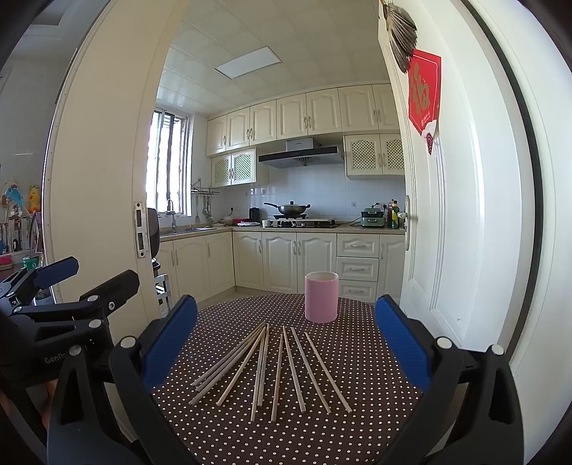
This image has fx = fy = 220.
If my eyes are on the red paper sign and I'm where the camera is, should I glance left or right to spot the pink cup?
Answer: Left
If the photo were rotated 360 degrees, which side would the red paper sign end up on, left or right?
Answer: Right
